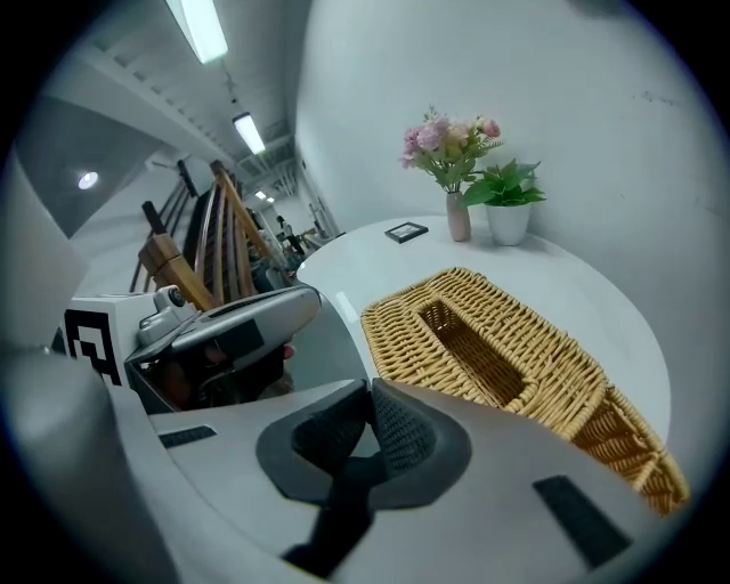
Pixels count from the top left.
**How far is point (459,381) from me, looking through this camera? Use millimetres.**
114 mm

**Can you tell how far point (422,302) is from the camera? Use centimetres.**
18.8 cm

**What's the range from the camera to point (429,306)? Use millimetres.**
185 mm

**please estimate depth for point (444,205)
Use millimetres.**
603 mm

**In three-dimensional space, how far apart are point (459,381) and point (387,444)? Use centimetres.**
7.0 cm

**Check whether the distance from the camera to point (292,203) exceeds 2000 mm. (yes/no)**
yes

